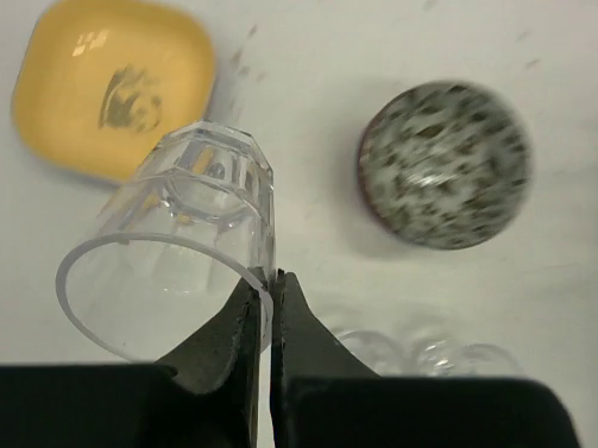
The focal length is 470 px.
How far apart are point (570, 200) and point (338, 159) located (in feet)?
0.699

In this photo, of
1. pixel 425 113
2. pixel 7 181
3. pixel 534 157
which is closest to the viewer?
pixel 425 113

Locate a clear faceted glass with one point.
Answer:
(174, 246)

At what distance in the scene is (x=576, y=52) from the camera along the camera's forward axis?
0.429 metres

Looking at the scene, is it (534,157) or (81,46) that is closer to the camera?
(81,46)

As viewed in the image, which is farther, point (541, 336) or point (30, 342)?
point (541, 336)

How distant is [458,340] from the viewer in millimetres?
399

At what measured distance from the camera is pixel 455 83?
1.055 feet

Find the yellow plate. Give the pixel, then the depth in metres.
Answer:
(114, 73), 0.381 metres

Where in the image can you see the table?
(382, 8)

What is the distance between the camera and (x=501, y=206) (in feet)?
1.092

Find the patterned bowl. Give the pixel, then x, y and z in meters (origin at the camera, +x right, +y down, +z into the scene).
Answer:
[444, 164], at (0.115, -0.047, 0.368)

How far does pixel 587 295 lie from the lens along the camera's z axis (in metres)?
0.411

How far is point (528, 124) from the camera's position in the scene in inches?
16.51

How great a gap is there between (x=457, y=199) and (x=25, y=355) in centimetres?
37.0

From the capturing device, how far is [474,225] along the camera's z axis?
338 millimetres

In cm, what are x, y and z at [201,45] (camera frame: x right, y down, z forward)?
(-7.6, -14.0, 36.2)

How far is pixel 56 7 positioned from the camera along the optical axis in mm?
351

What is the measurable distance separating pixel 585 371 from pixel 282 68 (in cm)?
37.7

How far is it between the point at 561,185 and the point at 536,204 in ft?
0.098

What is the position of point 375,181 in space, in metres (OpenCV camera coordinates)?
(0.055, -0.031, 0.338)
